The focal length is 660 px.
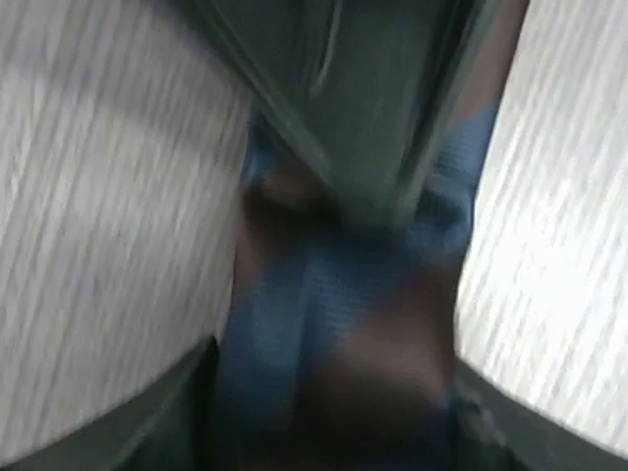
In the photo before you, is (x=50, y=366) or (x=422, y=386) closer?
(x=422, y=386)

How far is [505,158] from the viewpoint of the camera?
0.15 m

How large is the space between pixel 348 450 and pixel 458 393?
2.1cm

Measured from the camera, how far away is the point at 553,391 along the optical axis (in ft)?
0.51

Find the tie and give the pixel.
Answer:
(332, 320)

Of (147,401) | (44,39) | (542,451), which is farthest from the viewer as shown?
(44,39)

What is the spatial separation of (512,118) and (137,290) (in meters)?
0.09

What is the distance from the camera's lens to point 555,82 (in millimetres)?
149

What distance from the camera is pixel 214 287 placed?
151 millimetres

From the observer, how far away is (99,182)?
14.9 centimetres

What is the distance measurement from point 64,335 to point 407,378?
8.5 centimetres

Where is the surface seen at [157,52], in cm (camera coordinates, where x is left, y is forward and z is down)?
(3.4, 14.7, -4.0)

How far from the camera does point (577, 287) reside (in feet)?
0.50

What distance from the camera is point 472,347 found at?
0.503 ft

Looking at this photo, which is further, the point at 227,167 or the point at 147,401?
the point at 227,167

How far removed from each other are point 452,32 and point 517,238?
67 mm

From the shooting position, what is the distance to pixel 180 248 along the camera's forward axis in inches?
5.92

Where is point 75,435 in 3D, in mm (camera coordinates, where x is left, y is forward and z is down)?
(33, 91, 28)
